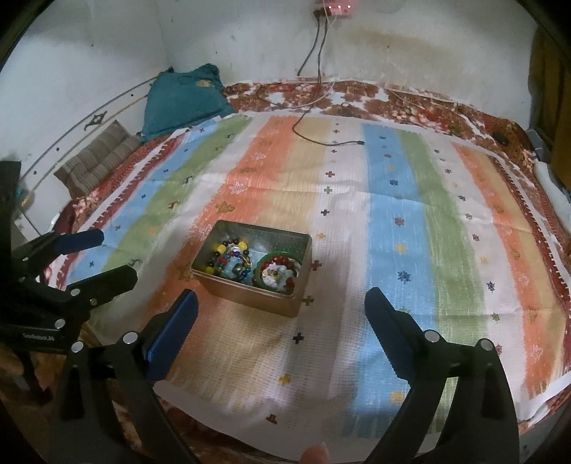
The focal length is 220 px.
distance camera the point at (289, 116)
0.696m
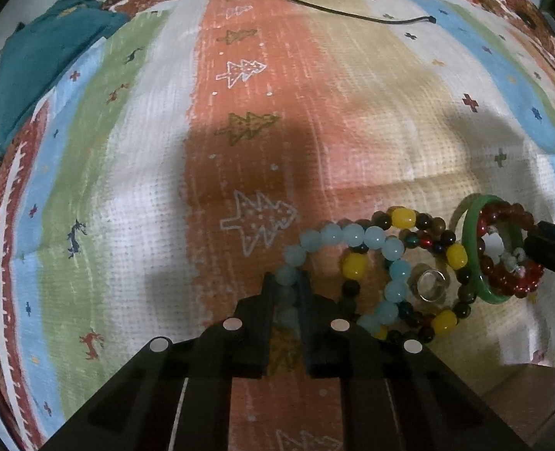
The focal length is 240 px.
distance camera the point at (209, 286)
0.119m
